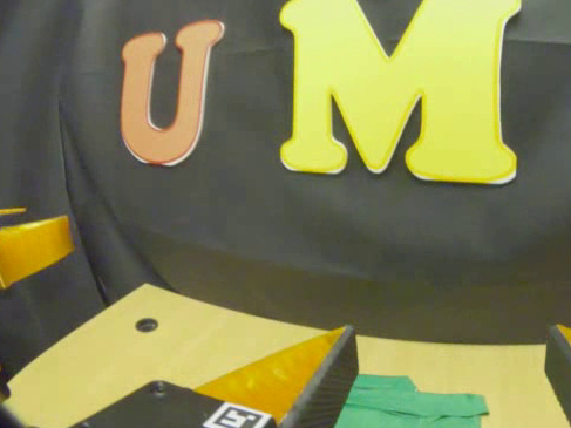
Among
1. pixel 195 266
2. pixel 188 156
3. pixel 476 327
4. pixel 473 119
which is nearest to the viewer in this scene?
pixel 473 119

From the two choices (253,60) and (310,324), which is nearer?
(253,60)

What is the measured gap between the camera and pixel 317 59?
0.500 m

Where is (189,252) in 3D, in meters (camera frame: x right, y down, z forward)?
(-0.204, 0.090, 0.748)

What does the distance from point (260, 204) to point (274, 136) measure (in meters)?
0.126

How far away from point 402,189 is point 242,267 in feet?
1.150

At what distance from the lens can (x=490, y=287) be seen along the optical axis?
48.0 centimetres

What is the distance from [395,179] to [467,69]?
7.64 inches

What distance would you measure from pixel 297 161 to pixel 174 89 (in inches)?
12.13

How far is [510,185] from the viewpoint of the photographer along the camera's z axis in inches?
16.03

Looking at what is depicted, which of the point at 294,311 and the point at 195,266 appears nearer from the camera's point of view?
the point at 294,311

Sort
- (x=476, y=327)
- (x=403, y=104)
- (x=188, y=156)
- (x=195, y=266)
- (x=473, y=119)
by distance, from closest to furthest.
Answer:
(x=473, y=119) < (x=403, y=104) < (x=476, y=327) < (x=188, y=156) < (x=195, y=266)

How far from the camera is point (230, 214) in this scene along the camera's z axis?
25.80 inches

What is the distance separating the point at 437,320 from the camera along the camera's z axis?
1.837ft

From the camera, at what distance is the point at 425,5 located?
39.7cm

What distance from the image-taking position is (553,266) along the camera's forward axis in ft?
1.372

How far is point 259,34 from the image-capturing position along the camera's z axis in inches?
21.46

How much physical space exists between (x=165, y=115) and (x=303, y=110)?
30.6 centimetres

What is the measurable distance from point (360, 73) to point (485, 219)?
286 mm

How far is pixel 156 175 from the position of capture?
72.6cm

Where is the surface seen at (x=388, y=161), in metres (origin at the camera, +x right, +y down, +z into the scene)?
(0.139, -0.081, 0.487)

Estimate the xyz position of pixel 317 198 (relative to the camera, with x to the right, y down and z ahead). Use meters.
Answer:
(0.048, -0.026, 0.563)

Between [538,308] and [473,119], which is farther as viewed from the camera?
[538,308]
